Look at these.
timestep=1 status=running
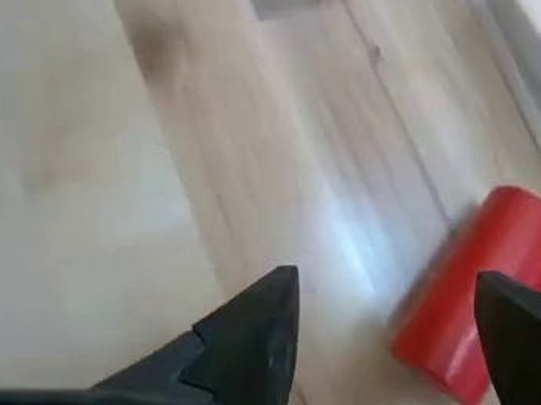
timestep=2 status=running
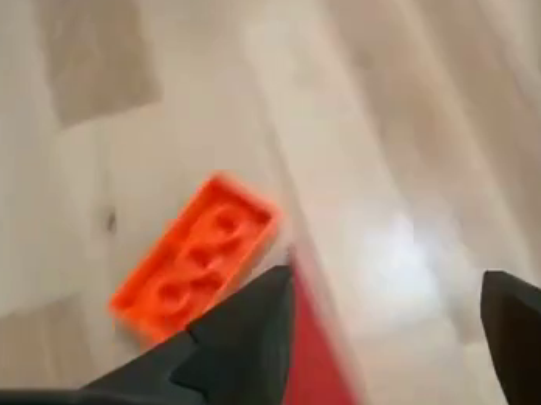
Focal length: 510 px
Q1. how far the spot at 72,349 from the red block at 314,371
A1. 10.1cm

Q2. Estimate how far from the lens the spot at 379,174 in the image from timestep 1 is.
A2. 16.5cm

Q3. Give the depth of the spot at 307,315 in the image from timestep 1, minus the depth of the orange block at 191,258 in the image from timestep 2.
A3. -4.4cm

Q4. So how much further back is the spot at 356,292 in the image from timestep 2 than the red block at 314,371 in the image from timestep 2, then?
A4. 3.7cm

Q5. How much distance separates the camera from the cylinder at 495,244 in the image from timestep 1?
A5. 13.3cm

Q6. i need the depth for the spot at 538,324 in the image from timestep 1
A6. 7.3cm

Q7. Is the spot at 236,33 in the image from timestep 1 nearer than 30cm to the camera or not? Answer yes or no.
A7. yes

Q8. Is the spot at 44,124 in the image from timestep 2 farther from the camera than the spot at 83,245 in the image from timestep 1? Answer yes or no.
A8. yes

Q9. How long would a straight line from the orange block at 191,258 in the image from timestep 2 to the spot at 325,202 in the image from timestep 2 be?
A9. 6.2cm

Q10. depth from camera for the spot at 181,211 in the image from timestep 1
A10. 16.1cm

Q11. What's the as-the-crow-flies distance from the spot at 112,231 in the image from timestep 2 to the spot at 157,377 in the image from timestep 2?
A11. 17.0cm

